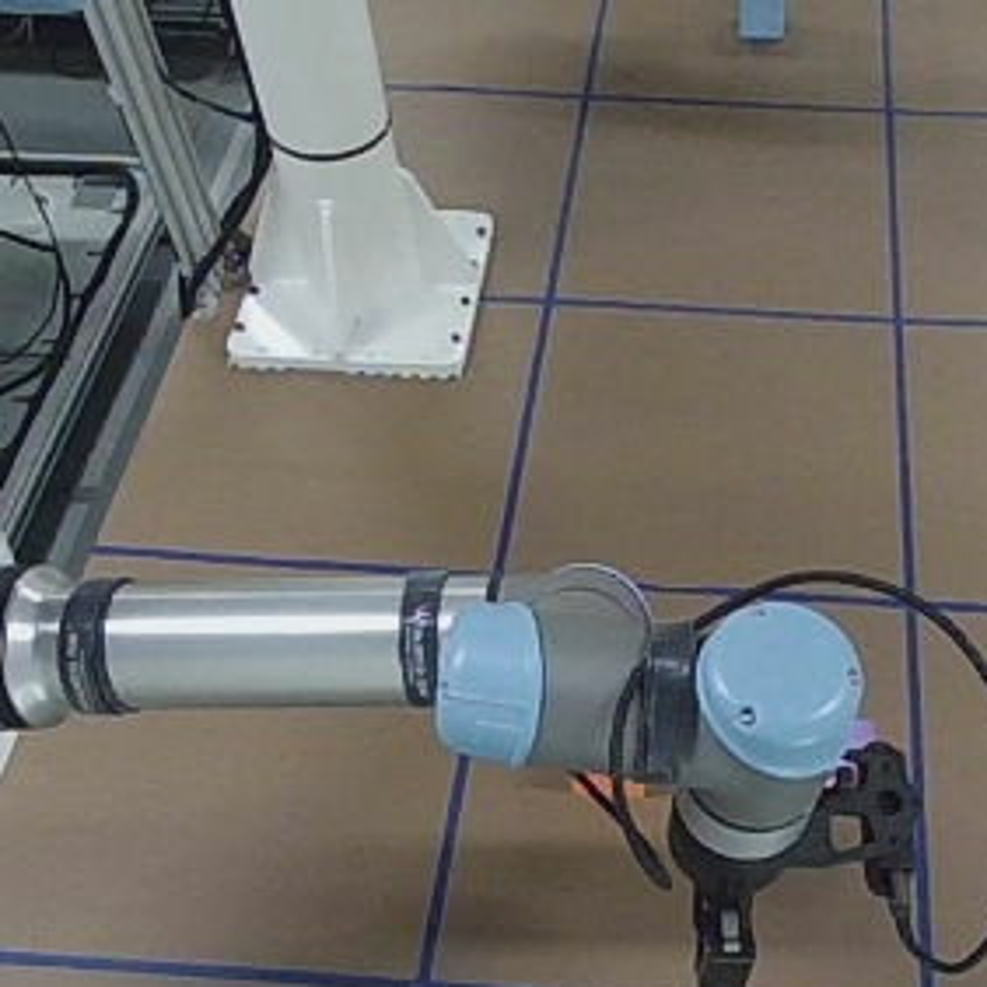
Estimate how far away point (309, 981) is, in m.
1.021
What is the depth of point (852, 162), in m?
1.633
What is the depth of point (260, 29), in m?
1.163
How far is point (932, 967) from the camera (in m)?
1.029
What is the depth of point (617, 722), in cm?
58.5
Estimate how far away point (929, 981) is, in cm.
102.5
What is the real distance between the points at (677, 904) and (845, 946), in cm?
14.0
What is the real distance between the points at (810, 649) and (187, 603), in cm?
36.2
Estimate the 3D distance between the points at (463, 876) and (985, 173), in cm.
110.8
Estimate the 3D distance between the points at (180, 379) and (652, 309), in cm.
52.5
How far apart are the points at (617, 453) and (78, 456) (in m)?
1.511
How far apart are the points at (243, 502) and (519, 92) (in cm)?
74.6
